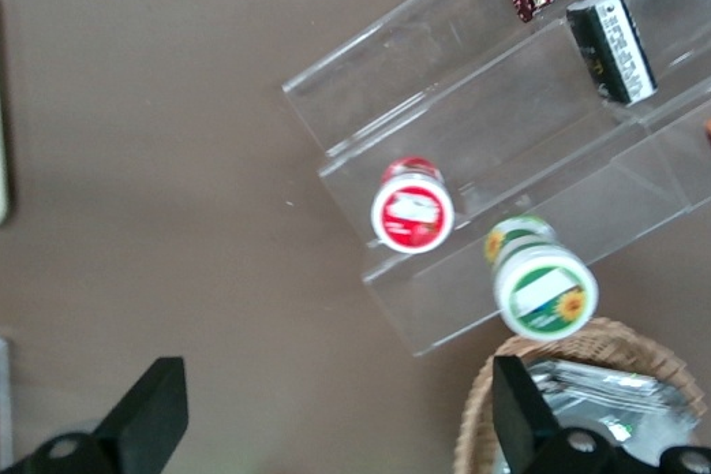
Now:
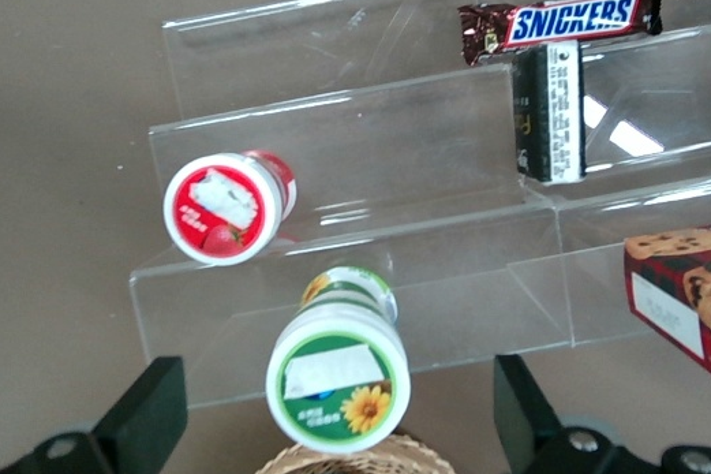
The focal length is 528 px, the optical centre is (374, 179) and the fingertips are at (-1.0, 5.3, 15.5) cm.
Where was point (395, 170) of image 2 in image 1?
[505, 131]
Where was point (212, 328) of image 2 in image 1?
[430, 292]
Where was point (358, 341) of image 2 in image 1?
[550, 268]
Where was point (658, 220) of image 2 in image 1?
out of view
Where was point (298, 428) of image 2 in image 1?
[532, 330]
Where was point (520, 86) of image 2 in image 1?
[581, 36]
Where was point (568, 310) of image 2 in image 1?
[677, 188]
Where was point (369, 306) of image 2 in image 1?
[543, 243]
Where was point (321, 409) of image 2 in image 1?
[544, 315]
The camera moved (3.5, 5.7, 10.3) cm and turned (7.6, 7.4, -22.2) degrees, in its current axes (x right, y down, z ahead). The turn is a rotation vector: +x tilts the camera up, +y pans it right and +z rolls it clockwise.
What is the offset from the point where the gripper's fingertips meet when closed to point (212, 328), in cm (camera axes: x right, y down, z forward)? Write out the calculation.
Match in image 1: (430, 292)
Lens distortion: small
Corrected for the turn = (430, 292) rotated by (-7.6, -7.4, 22.2) degrees = (302, 366)
Disparity in x = 302 - 212 = 90 px
Pixels from centre = 302 - 374 = -72 px
Depth = (focal length * move right - pixels from centre * move ahead) / disparity = (528 * 3.5 - (-72) * 10.3) / 90 = (1848 - (-741.6)) / 90 = 2589.6 / 90 = 28.8 cm
Right of the camera = (x - centre x) * depth / focal length = (212 - 374) * 28.8 / 528 = -8.8 cm
Down from the camera = (y - centre y) * depth / focal length = (328 - 179) * 28.8 / 528 = 8.1 cm
From the fingertips = (right, down, depth) - fingertips = (-8.8, 8.1, 28.8) - (-1.0, 5.3, 15.5) = (-7.8, 2.8, 13.3) cm
Would the fingertips close on that exact spot? no
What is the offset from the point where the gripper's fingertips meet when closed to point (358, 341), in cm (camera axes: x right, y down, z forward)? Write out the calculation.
Match in image 1: (550, 268)
Lens distortion: small
Corrected for the turn = (550, 268) rotated by (-7.6, -7.4, 22.2) degrees = (424, 385)
Disparity in x = 424 - 358 = 66 px
Pixels from centre = 424 - 374 = 50 px
Depth = (focal length * move right - pixels from centre * move ahead) / disparity = (528 * 3.5 - 50 * 10.3) / 66 = (1848 - 515) / 66 = 1333 / 66 = 20.2 cm
Right of the camera = (x - centre x) * depth / focal length = (358 - 374) * 20.2 / 528 = -0.6 cm
Down from the camera = (y - centre y) * depth / focal length = (341 - 179) * 20.2 / 528 = 6.2 cm
From the fingertips = (right, down, depth) - fingertips = (-0.6, 6.2, 20.2) - (-1.0, 5.3, 15.5) = (0.4, 0.9, 4.7) cm
Would the fingertips close on that exact spot? no
